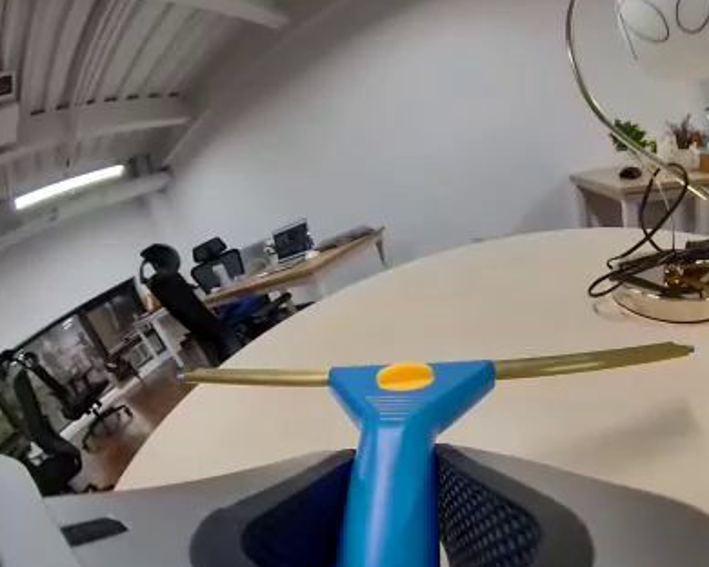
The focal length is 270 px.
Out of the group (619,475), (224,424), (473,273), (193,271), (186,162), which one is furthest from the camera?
(186,162)

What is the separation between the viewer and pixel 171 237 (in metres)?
4.102

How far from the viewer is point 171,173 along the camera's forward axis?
3.460 m

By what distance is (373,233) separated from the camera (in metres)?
1.692

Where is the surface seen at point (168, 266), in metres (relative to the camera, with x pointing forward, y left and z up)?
(1.182, 0.861, 0.087)

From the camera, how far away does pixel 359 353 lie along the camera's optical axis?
15.66 inches

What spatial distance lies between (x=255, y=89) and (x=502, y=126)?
2.274 meters

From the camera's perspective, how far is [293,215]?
2.822 meters

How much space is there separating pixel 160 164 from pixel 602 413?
15.355ft

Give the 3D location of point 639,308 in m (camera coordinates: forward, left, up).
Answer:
(0.212, -0.319, -0.023)

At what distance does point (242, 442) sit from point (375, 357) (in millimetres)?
210

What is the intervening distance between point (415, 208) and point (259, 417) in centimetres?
212.2

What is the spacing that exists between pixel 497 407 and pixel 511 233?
2.079 m

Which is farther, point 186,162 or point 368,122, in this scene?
point 186,162

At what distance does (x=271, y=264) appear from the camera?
78.63 inches

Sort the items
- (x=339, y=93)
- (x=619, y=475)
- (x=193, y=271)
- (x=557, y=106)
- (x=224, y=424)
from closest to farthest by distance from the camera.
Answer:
(x=619, y=475) < (x=224, y=424) < (x=557, y=106) < (x=339, y=93) < (x=193, y=271)

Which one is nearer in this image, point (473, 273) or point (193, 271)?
point (473, 273)

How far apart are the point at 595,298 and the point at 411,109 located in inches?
82.22

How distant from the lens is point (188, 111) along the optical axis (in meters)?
2.713

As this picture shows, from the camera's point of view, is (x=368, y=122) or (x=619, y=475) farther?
(x=368, y=122)

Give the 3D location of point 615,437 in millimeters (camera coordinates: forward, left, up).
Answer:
(133, -194, -116)

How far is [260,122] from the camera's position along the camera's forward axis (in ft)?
8.261

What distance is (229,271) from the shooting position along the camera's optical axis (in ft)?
9.039
